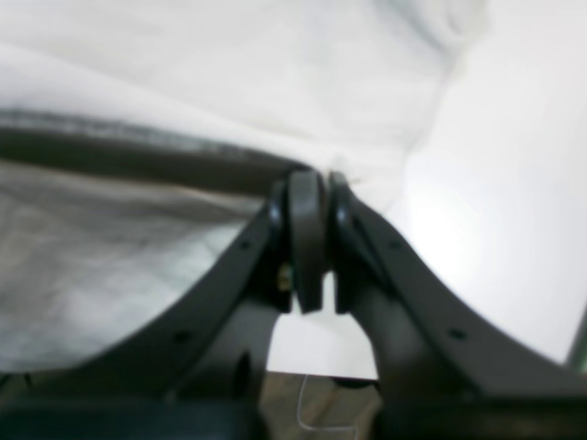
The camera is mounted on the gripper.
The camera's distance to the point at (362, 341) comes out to 7 inches.
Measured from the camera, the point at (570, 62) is 7 inches away.
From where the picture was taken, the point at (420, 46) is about 6 inches away.
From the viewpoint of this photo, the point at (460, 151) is 7 inches away.
